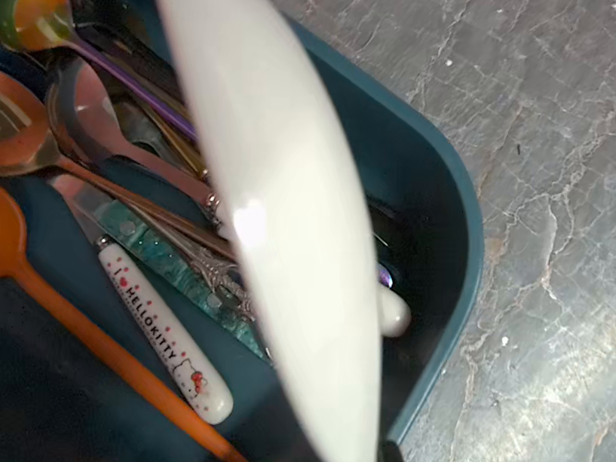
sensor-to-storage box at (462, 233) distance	0.169 m
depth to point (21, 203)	0.234 m
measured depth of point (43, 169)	0.226 m
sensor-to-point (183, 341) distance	0.218 m
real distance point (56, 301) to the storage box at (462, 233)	0.164 m
